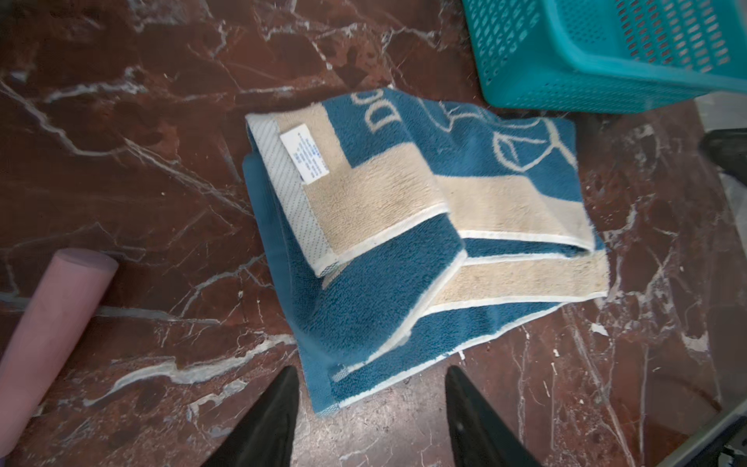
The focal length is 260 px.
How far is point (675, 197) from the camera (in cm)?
39.9
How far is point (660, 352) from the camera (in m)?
0.33
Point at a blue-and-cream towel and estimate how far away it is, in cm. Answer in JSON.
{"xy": [439, 242], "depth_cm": 16.4}
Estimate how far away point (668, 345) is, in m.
0.34
